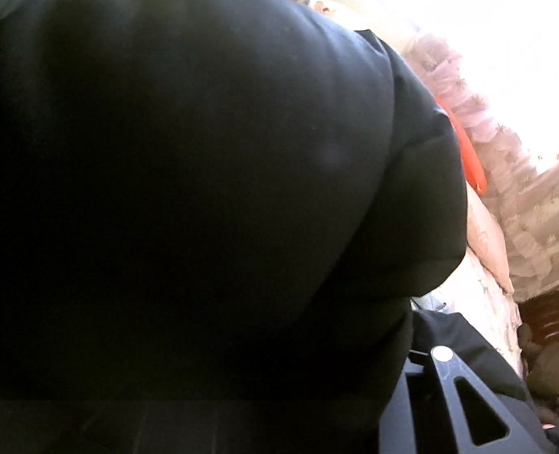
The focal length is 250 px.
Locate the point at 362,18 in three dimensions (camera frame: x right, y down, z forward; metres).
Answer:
(0.364, -0.962, 0.811)

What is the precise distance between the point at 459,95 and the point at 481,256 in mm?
685

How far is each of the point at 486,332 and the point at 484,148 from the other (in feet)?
2.888

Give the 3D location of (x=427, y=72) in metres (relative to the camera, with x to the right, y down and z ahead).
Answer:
(0.619, -0.662, 0.779)

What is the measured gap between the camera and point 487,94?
0.685m

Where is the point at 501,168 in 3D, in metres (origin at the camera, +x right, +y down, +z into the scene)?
(1.025, -0.273, 0.798)

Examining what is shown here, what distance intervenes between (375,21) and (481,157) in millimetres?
793

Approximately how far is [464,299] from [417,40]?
3.482 feet

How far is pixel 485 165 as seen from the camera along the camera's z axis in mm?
848

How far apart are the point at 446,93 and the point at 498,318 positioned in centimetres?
90.4

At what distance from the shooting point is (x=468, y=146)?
0.759m

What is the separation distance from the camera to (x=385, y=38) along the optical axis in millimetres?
820

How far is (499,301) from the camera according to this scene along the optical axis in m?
0.583

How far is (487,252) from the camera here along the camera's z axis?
66.1 cm

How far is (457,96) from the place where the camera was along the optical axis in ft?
2.522

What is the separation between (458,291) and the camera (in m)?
0.371

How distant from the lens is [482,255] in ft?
2.183
